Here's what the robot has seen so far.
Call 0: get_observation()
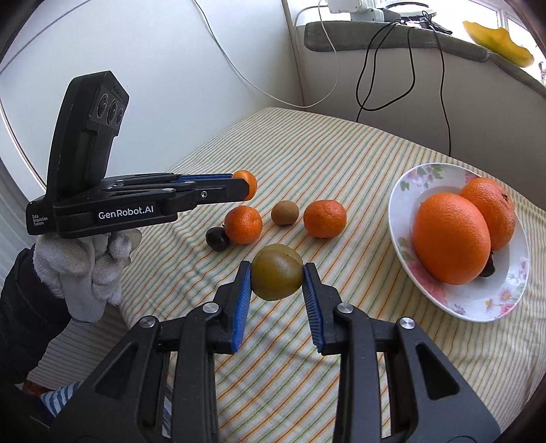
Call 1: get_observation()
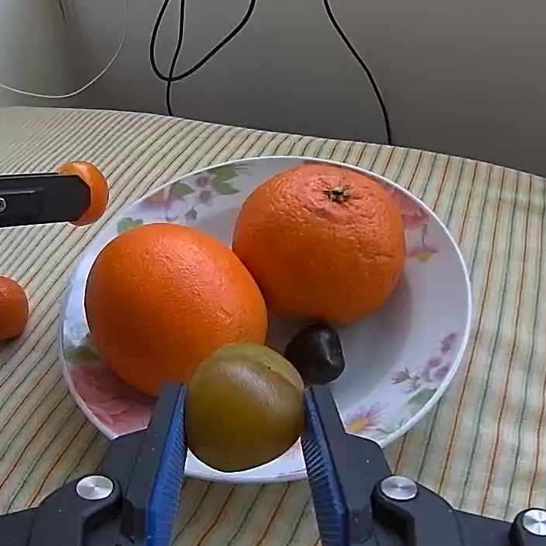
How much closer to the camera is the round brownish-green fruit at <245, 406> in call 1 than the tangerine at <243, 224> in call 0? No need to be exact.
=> 83 millimetres
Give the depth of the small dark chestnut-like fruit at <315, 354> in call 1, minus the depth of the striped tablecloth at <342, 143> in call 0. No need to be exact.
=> -105 millimetres
